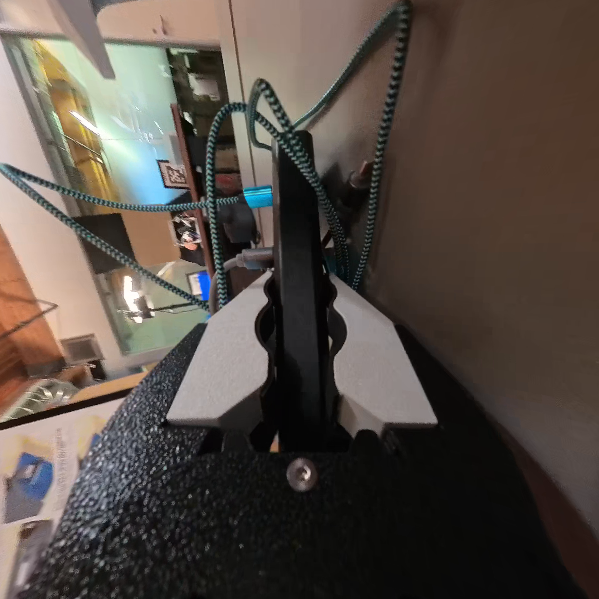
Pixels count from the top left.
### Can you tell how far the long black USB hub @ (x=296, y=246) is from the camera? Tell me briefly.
Roughly 0.12 m from the viewpoint.

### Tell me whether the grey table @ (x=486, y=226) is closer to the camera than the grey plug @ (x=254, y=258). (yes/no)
yes

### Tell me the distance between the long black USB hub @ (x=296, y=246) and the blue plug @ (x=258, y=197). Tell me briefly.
The distance is about 0.05 m.

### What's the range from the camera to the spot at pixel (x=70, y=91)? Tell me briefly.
The depth is 2.80 m.

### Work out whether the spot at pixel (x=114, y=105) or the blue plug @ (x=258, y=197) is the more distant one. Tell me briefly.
The spot at pixel (x=114, y=105).

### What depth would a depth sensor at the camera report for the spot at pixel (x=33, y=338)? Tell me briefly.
That's 3.21 m.

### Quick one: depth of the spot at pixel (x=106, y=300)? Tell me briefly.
Depth: 3.52 m.

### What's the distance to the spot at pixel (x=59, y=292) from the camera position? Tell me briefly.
Estimated at 3.22 m.

